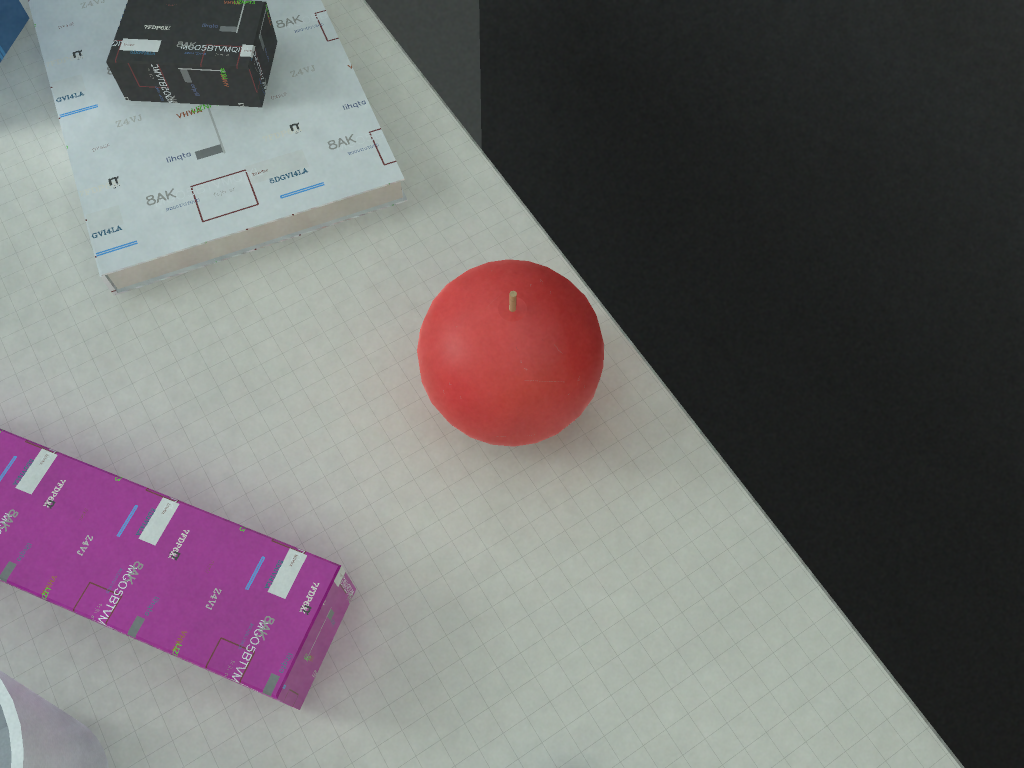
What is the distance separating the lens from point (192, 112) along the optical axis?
413 mm

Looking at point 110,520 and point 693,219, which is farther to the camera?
point 693,219

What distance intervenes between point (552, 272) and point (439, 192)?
0.368 ft

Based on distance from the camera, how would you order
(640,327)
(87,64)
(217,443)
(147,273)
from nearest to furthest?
(217,443), (147,273), (87,64), (640,327)

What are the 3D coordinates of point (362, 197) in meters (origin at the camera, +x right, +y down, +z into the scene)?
(-0.069, -0.087, 0.401)

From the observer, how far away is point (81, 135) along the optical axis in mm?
406

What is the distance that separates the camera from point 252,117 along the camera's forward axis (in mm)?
413

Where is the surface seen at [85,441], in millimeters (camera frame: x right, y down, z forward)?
(-176, 24, 356)

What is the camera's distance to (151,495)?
0.31m

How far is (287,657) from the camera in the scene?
0.931 ft

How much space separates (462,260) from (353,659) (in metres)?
0.18

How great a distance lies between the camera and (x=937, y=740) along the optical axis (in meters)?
0.31

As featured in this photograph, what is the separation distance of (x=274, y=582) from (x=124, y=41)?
26.7 cm

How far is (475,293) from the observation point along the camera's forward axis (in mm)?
315

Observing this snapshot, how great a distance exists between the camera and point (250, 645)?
0.28 meters

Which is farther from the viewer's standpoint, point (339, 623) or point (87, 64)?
point (87, 64)

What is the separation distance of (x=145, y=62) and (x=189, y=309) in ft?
0.38

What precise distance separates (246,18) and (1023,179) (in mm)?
394

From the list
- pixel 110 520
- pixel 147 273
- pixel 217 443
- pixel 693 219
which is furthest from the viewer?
pixel 693 219

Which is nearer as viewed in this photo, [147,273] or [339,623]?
[339,623]

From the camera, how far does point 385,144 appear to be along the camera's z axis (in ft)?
1.34

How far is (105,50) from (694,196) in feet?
1.50

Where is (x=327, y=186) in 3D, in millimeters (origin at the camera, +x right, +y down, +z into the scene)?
(-85, -91, 396)
